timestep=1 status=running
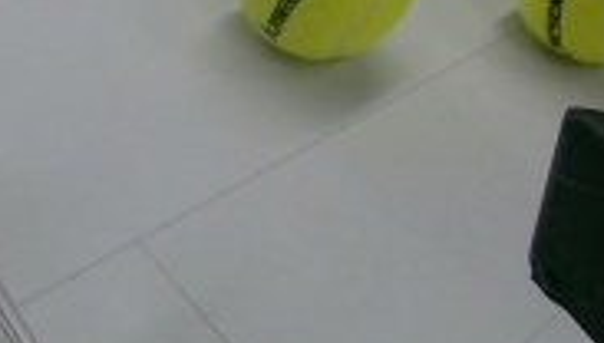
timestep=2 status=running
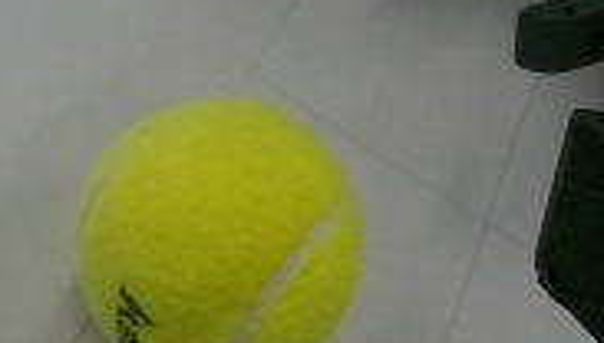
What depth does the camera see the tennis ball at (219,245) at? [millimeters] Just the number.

138

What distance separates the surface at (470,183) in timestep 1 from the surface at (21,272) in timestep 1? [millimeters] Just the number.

156

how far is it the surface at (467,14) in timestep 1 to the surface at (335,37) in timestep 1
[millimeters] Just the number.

104

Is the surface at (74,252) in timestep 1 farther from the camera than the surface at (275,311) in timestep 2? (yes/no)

Yes

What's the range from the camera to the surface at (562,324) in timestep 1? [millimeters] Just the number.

231

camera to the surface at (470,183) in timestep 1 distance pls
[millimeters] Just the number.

263

